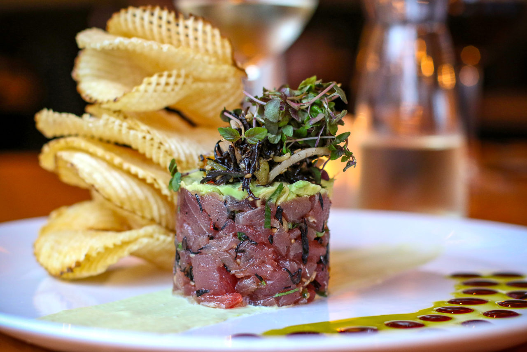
- Tell me how wide the tuna tartare stack @ (261, 202) is. Answer in inches.
- Close to 2.9 in.
- Can you estimate how long the diced raw tuna @ (250, 250) is (inches)?
- I'd guess 2.6 in.
- Estimate the true distance between the microgreen garnish @ (281, 137) and the tuna tartare stack @ (261, 202). Answer in inches.
- Roughly 1.2 in in a straight line.
- The stack of potato chips @ (133, 135) — how wide is it in reality (inches)?
- It measures about 3.1 in.
- Which one is physically bigger: the microgreen garnish @ (281, 137), or the stack of potato chips @ (133, 135)?
- The bigger one is the stack of potato chips.
- Determine the length of the tuna tartare stack @ (261, 202). Answer in inches.
- It comes to about 4.3 in.
- Measure longest side of the waffle-cut potato chip @ (136, 133). Answer in inches.
- About 3.5 in, I think.
